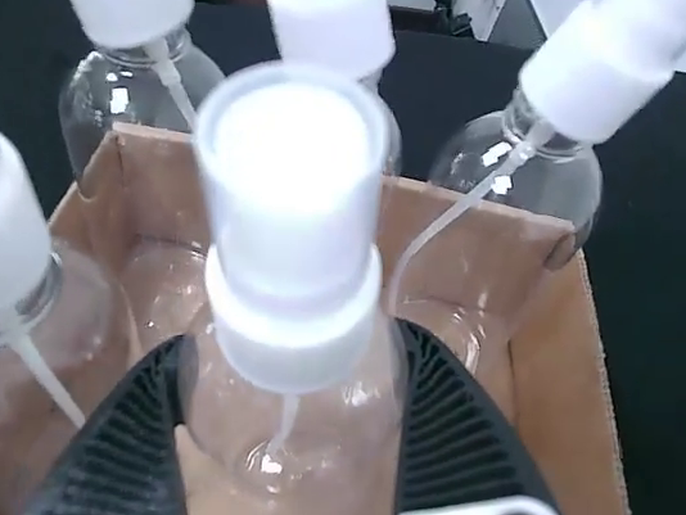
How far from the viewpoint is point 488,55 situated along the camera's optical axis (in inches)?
12.67

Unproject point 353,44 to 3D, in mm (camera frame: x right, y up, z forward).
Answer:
(2, 43, 119)

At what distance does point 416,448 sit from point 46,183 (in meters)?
0.189

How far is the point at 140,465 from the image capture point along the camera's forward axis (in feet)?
0.305

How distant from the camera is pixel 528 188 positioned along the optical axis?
142mm

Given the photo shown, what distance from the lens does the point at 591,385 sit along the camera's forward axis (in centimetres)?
16.3

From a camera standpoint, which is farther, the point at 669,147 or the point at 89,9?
the point at 669,147

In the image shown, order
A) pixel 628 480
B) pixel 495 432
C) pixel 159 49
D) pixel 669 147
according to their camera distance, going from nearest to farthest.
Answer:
1. pixel 495 432
2. pixel 159 49
3. pixel 628 480
4. pixel 669 147

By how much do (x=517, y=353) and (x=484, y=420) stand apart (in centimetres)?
11.6

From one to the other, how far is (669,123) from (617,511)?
0.234m

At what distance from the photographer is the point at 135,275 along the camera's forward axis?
0.658ft

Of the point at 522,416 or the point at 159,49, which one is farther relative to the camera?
the point at 522,416

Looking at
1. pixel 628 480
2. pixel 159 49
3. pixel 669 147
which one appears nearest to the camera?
pixel 159 49

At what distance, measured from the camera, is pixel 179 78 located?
0.455 feet

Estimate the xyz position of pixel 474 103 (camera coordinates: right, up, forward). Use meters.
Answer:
(0.066, 0.077, 0.297)

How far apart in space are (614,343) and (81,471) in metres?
0.195

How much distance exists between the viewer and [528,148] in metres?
0.136

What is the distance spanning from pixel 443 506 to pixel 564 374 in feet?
0.343

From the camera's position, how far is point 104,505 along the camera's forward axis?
0.085 metres

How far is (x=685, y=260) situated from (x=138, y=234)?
22.1 centimetres

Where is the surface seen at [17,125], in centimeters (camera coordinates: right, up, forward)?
(-13.4, 5.4, 23.7)

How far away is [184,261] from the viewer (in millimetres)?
206

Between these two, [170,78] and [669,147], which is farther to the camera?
[669,147]
